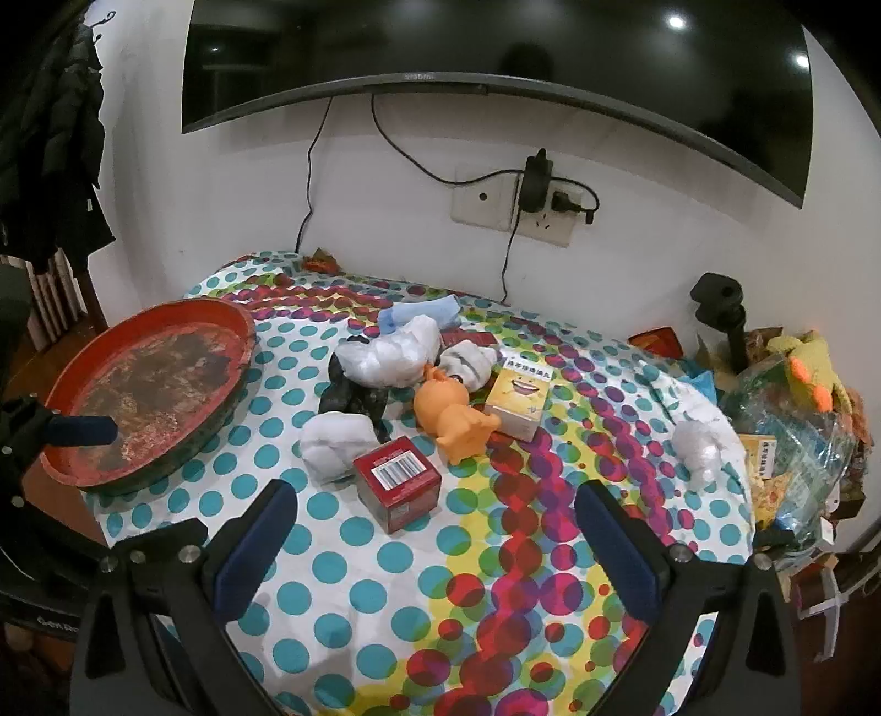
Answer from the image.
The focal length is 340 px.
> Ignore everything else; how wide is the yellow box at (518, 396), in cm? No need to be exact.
5 centimeters.
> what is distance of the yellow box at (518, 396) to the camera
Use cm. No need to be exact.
30 centimeters.
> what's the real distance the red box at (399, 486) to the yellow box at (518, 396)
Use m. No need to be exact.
0.15 meters.
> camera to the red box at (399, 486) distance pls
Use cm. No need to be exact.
21 centimeters.
